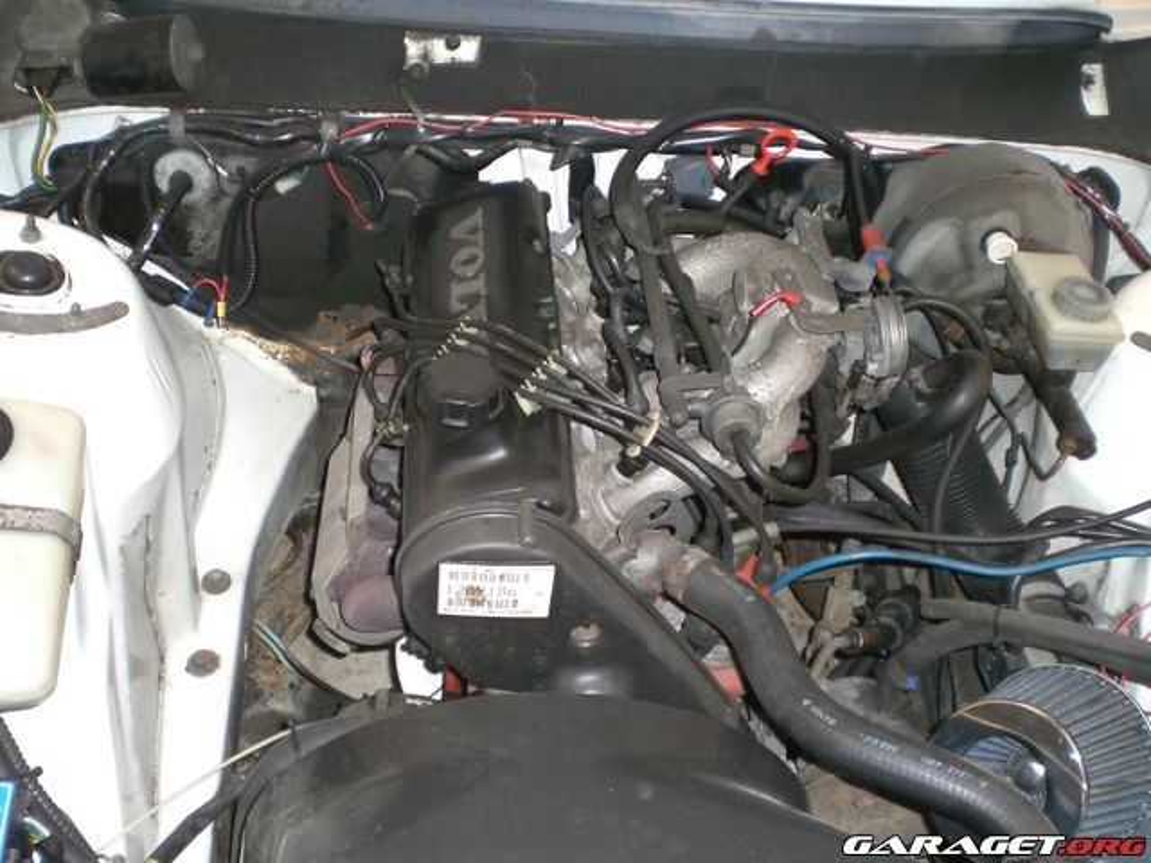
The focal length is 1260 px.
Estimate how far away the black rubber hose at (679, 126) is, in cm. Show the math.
Edges: (609, 185), (861, 175)
True size: about 27.7 cm
Size in the image = sqrt((861 - 609)^2 + (185 - 175)^2) = 252 px
Depth = focal length * true size / size in the image = 1260 * 27.7 / 252 = 138.5 cm
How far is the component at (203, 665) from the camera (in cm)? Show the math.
Edges: (186, 663), (220, 663)
True size: about 3.0 cm
Size in the image = 220 - 186 = 34 px
Depth = focal length * true size / size in the image = 1260 * 3.0 / 34 = 111.2 cm
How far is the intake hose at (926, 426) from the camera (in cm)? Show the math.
Edges: (797, 484), (986, 355)
True size: about 22.4 cm
Size in the image = sqrt((986 - 797)^2 + (484 - 355)^2) = 229 px
Depth = focal length * true size / size in the image = 1260 * 22.4 / 229 = 123.2 cm
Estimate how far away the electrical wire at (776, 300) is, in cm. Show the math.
Edges: (749, 311), (802, 297)
True size: about 5.2 cm
Size in the image = sqrt((802 - 749)^2 + (311 - 297)^2) = 55 px
Depth = focal length * true size / size in the image = 1260 * 5.2 / 55 = 119.1 cm
